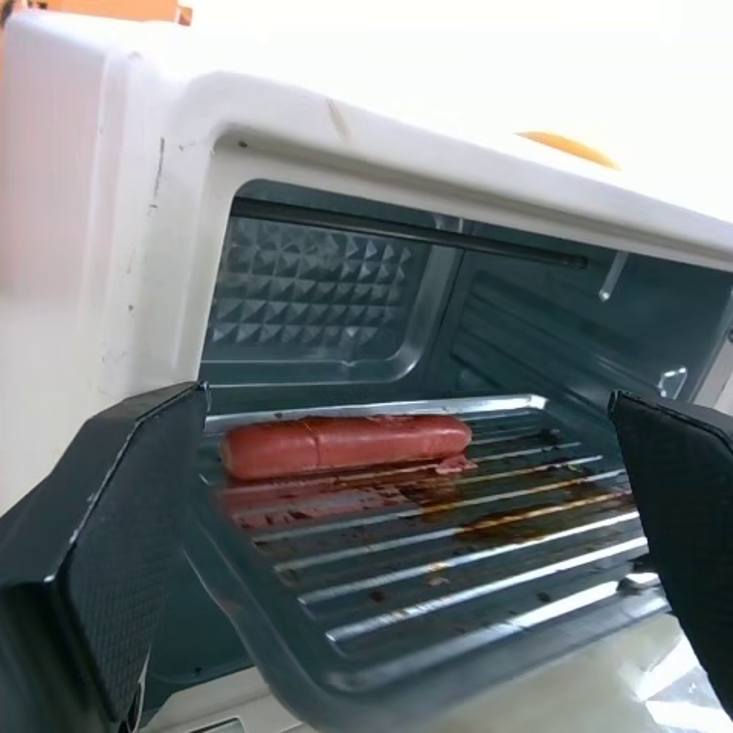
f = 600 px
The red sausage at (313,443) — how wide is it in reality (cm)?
About 2.2cm
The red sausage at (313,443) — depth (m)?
About 0.243m
